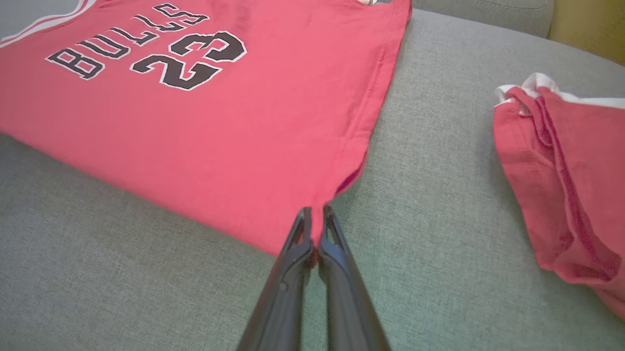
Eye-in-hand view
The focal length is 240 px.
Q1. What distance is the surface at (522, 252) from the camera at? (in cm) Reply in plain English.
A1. The camera sees the surface at (522, 252) at a depth of 16.0 centimeters.

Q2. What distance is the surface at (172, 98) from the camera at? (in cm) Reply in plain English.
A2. The camera sees the surface at (172, 98) at a depth of 19.5 centimeters.

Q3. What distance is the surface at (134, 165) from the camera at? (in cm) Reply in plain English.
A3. The camera sees the surface at (134, 165) at a depth of 16.5 centimeters.

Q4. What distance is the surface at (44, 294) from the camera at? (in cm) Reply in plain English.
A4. The camera sees the surface at (44, 294) at a depth of 16.3 centimeters.

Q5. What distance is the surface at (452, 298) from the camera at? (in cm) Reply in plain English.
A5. The camera sees the surface at (452, 298) at a depth of 15.1 centimeters.

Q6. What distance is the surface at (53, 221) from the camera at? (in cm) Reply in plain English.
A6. The camera sees the surface at (53, 221) at a depth of 18.0 centimeters.

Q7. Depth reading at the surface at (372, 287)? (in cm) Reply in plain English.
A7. The surface at (372, 287) lies at roughly 15.4 centimeters from the camera.

